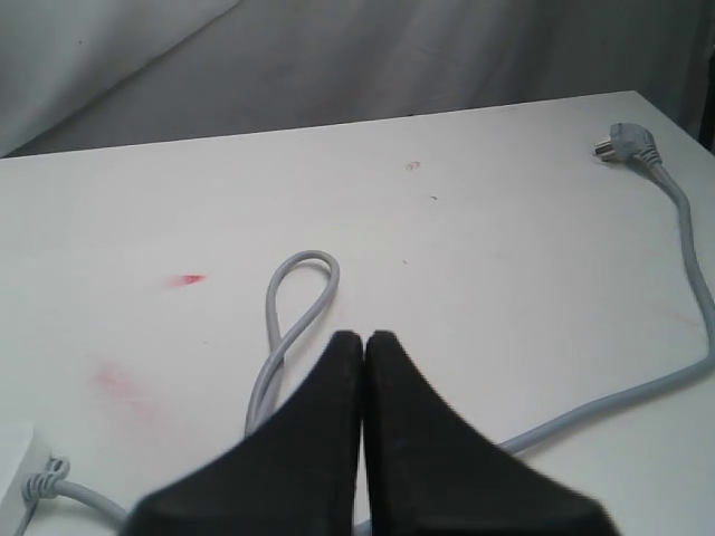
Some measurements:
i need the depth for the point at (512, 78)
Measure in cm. About 92.1 centimetres.
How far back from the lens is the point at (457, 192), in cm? About 50.7 centimetres.
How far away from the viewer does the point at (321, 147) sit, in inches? About 24.3 inches.
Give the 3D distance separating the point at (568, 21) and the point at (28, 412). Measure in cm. About 87.5 centimetres.
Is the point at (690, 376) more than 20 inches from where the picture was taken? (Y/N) N.
